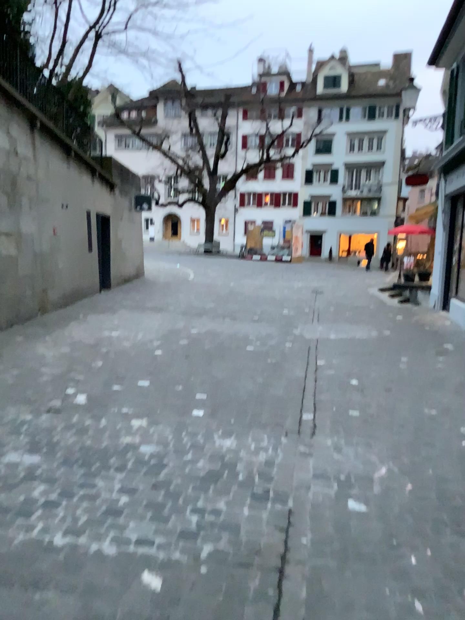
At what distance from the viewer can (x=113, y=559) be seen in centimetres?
209

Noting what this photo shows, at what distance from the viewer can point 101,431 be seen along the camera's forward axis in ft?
11.4

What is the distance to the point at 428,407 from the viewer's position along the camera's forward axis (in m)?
4.20

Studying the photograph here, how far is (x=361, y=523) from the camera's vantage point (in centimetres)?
245

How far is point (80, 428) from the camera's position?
11.5ft

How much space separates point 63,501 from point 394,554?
1576 mm

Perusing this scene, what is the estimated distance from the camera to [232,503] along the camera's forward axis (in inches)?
103

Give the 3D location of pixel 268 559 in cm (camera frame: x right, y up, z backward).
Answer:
(16, -108, -216)

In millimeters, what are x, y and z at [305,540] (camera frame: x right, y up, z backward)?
(333, -1070, -2314)

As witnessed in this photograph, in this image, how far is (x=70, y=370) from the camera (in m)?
4.89

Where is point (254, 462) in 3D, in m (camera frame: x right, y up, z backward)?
(0.14, -0.97, -3.12)

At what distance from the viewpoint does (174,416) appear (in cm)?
386

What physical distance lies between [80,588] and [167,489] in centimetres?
84

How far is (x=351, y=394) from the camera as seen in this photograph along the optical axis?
15.1ft

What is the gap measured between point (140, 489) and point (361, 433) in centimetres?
170

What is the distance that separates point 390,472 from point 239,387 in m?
1.92
